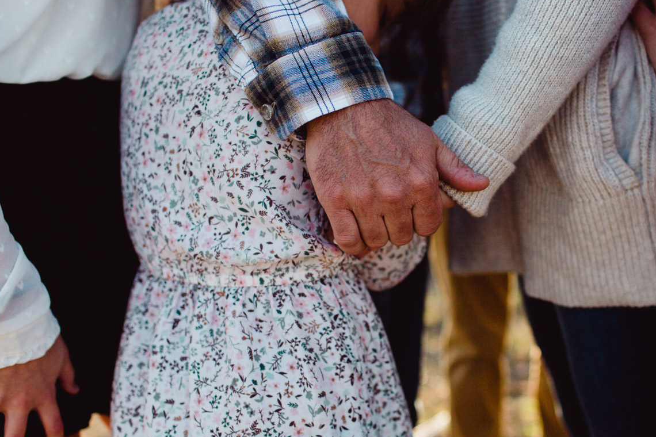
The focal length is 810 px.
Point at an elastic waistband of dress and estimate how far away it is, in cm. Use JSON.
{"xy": [248, 275], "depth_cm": 69.4}
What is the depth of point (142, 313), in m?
0.747
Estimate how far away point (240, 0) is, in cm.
66.4
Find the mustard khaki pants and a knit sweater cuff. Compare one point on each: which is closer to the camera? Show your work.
Mustard khaki pants: at (486, 395), depth ≈ 129.9 cm
Knit sweater cuff: at (476, 162), depth ≈ 72.5 cm
Compare the depths: 72.5 < 129.9
Closer to the camera: knit sweater cuff
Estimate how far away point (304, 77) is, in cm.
65.9
